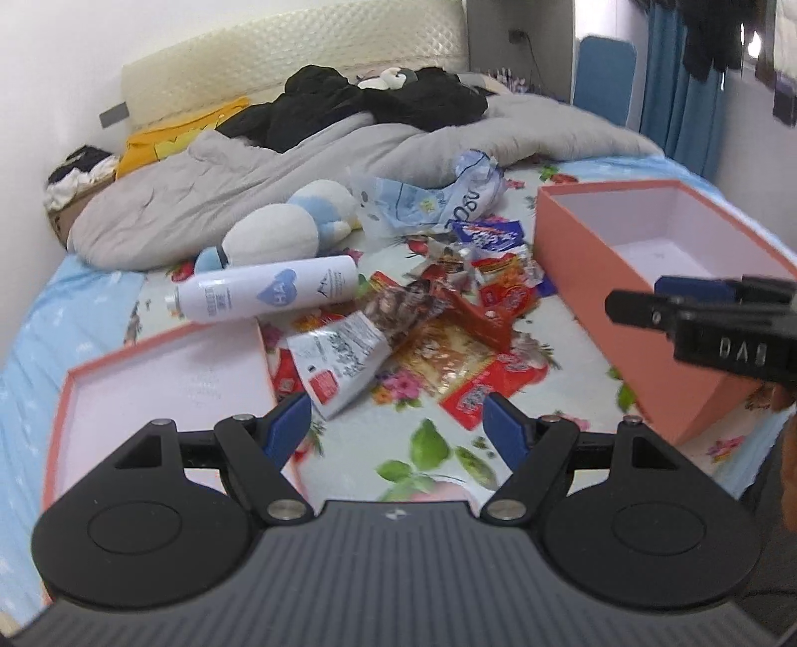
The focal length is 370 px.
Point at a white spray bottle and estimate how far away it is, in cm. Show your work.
Pixel: (269, 293)
Edge pixels: (258, 265), (266, 315)
Apparent span = √((266 − 258)² + (315 − 265)²) = 51 px
Real span ≈ 5.8 cm
Depth = focal length × real span / apparent span = 370 × 5.8 / 51 = 42.1 cm
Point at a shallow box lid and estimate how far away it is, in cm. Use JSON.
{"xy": [165, 378], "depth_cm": 39.3}
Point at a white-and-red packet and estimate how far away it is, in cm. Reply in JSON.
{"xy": [344, 358], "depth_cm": 37.3}
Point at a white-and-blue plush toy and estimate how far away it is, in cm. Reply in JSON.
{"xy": [294, 223], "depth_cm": 46.0}
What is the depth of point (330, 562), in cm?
4.6
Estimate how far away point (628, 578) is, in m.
0.04
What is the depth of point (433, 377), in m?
0.38
